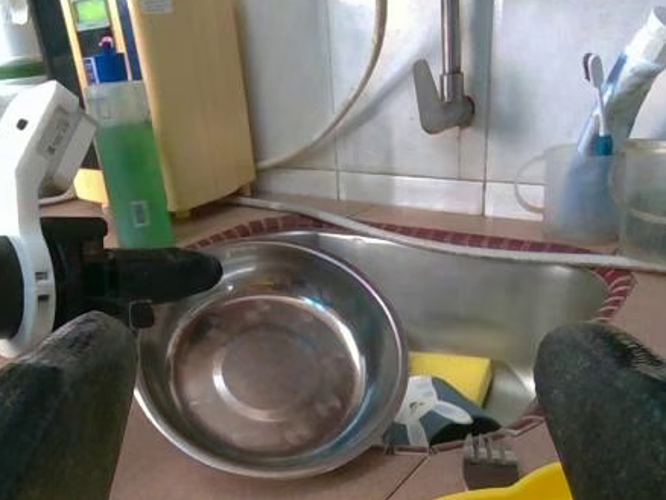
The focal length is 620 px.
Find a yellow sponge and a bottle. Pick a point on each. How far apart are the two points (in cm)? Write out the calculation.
Yellow sponge: at (466, 373), depth ≈ 58.7 cm
Bottle: at (119, 107), depth ≈ 58.3 cm
Gap in the image plane ≈ 41.7 cm
Depth gap = 58.7 - 58.3 = 0.4 cm
Total distance = √(gap in the image plane² + depth gap²) = √(41.7² + 0.4²) = 41.7 cm
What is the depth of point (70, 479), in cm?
7.1
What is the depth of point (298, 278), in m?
0.361
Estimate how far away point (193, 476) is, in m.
0.302
